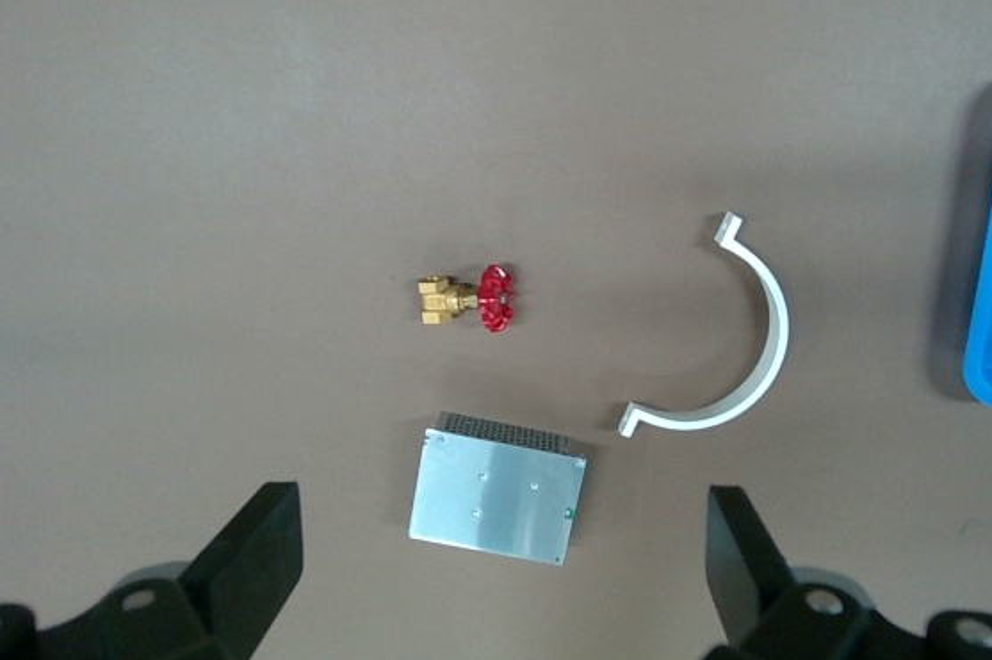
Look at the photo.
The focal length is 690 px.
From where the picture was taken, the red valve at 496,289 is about 523 millimeters away.
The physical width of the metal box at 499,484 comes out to 129 millimeters.
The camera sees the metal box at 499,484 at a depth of 554 millimeters.
